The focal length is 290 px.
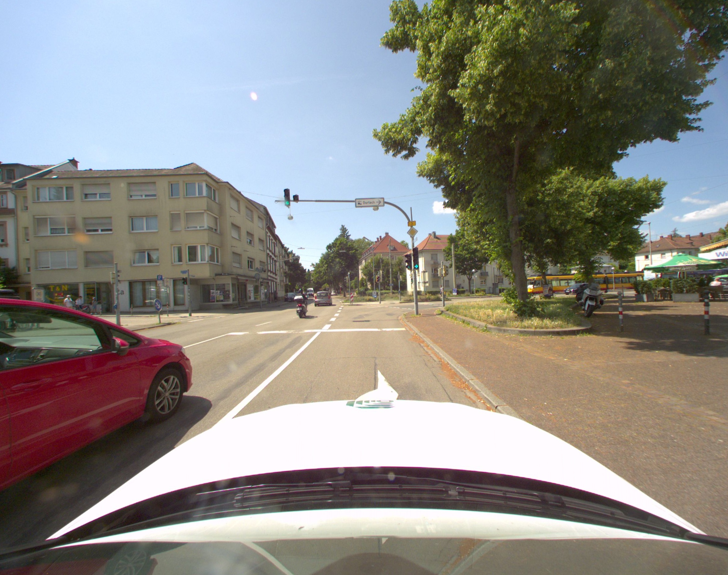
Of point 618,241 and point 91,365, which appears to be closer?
point 91,365

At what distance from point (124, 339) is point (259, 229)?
3821cm

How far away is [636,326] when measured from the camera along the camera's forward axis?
27.5 feet

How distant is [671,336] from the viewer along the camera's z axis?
6.54 metres

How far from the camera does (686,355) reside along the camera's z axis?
499 cm

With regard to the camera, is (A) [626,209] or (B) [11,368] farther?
(A) [626,209]

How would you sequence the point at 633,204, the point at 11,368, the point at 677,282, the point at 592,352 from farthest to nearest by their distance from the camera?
the point at 633,204, the point at 677,282, the point at 592,352, the point at 11,368

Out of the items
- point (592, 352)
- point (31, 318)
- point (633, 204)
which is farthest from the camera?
point (633, 204)

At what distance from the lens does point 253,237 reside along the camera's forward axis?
36.5 m

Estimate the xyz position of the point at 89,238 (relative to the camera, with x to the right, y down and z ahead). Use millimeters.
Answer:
(-24178, -4207, 25952)

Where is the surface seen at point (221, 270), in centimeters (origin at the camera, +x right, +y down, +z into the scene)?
(-1384, -158, 2856)

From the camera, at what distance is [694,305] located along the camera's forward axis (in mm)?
14050

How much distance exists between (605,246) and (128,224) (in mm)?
41341

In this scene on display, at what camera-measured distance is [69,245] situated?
84.9ft

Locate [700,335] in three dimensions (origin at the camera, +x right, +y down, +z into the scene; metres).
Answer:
(7.60, 1.08, 6.52)

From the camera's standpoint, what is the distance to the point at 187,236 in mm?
26095

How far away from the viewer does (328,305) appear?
28.2m

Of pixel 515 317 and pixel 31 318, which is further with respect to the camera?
pixel 515 317

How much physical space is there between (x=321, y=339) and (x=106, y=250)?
2795cm

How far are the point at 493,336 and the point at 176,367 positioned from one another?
708 cm

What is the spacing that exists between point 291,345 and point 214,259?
23.5 metres

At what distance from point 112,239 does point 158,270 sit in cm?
479

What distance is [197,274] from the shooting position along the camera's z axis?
85.6 feet
